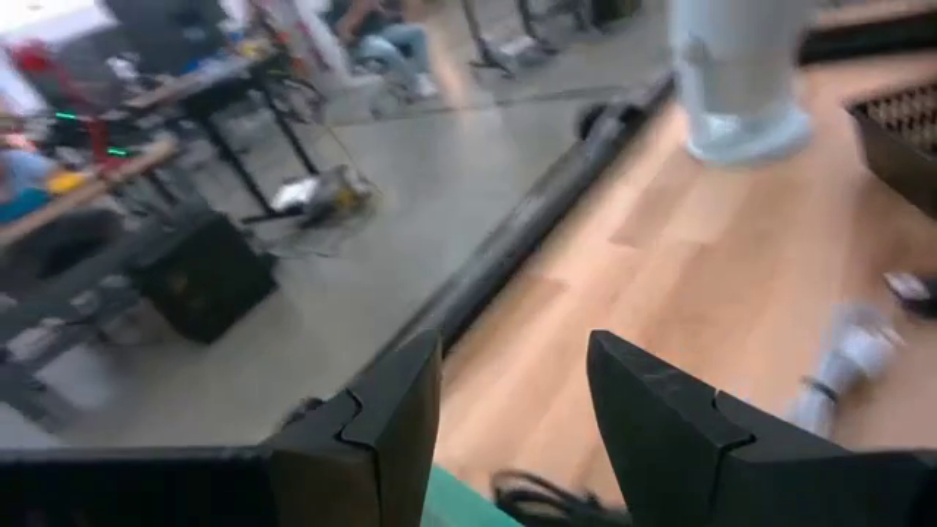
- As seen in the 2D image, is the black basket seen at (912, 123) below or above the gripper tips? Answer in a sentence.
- In the 2D image, the black basket seen at (912, 123) is above the gripper tips.
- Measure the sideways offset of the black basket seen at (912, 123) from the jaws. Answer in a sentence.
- Lining my fingers up with the black basket takes a sideways move of 12.9 in to the right.
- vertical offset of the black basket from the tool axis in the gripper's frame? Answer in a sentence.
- The gripper's vertical error to the black basket, expressed in its own frame, is 1.4 in up.
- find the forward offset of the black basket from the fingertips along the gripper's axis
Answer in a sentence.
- The along-axis distance from the fingertips to the black basket works out to 11.1 in.
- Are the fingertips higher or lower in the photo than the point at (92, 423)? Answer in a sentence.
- The fingertips are higher in the photo.
